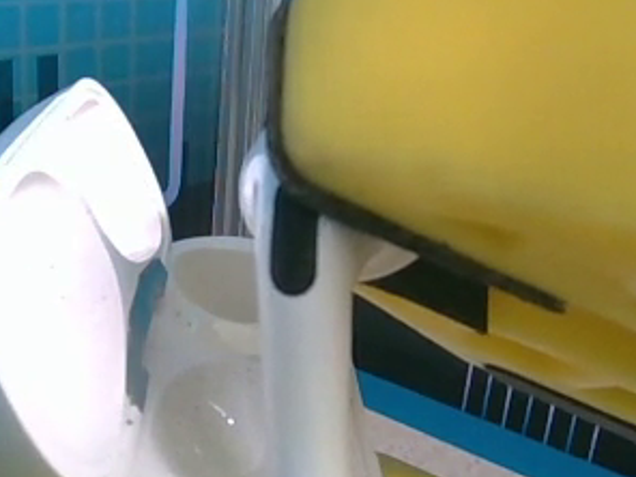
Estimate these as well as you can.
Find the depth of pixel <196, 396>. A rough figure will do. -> 7 centimeters
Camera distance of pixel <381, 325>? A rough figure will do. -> 81 centimeters
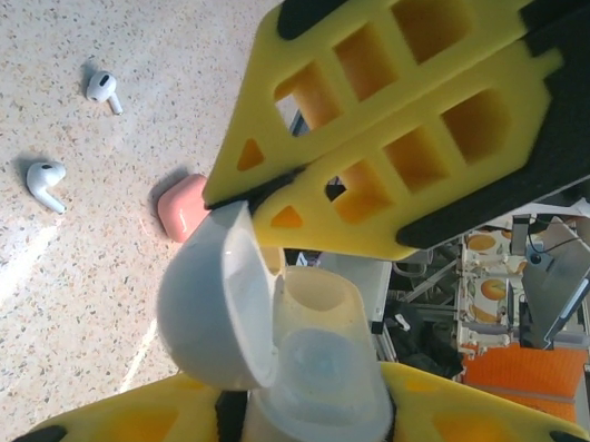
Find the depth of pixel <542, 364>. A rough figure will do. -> 321 centimeters
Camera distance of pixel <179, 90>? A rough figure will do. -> 36 centimeters
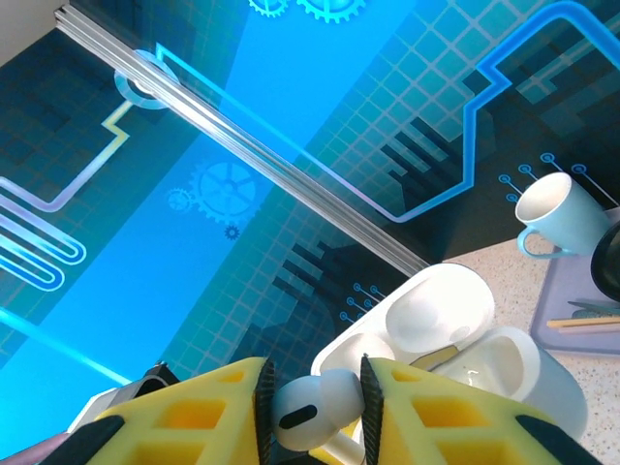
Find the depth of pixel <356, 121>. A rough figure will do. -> 65 centimeters
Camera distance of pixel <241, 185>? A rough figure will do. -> 81 centimeters
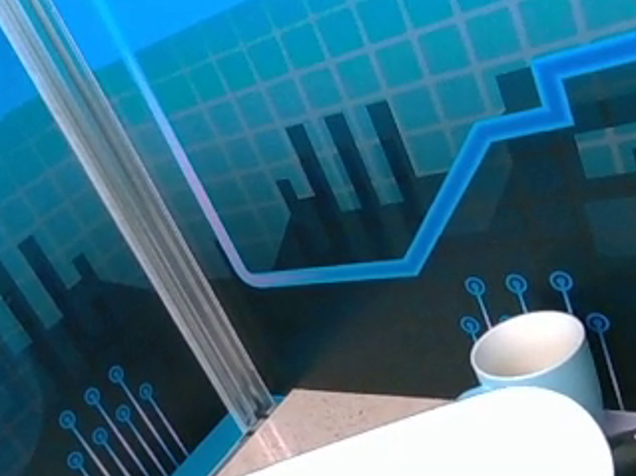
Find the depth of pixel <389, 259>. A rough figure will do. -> 70 centimeters
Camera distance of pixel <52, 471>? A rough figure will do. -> 74 centimeters
